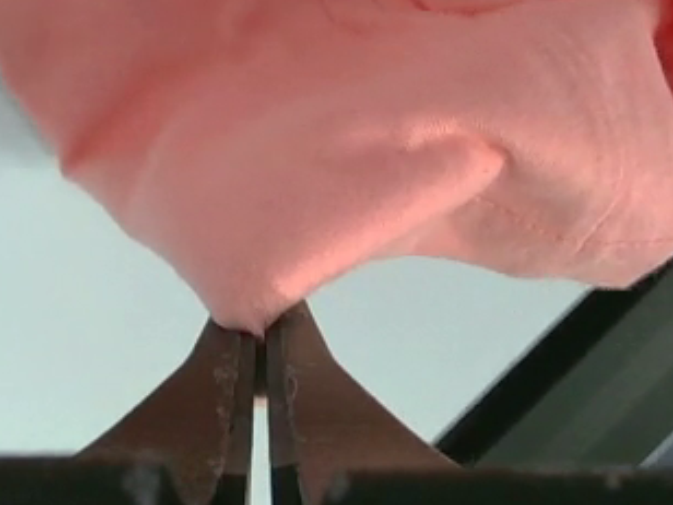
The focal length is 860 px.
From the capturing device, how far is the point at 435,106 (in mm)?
147

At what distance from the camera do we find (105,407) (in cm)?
30.1

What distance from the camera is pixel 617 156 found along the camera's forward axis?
16.8cm

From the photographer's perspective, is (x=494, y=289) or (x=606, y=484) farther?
(x=494, y=289)

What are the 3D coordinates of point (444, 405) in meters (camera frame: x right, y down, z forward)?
(0.049, 0.070, 0.402)

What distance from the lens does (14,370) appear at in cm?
27.4

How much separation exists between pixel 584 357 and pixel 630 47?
0.959ft

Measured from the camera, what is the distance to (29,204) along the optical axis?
0.816 ft

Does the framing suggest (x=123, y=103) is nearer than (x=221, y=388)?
No

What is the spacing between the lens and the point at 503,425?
43.4cm

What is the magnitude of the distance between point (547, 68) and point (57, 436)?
0.216 metres

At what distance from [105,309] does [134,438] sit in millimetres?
204

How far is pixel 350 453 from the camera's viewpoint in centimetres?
8.2

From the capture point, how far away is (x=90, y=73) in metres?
0.235

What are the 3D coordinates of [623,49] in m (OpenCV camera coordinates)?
(0.056, -0.040, 0.169)

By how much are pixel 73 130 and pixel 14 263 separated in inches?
1.90

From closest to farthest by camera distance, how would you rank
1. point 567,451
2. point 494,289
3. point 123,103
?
point 123,103
point 494,289
point 567,451
